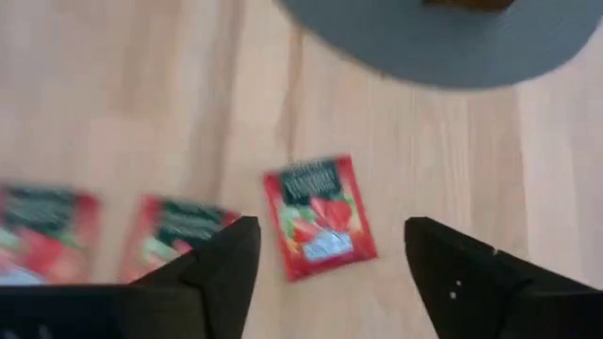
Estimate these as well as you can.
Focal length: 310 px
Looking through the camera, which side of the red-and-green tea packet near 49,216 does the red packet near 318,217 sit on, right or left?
Right
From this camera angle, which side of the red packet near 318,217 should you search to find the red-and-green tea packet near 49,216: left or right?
Left
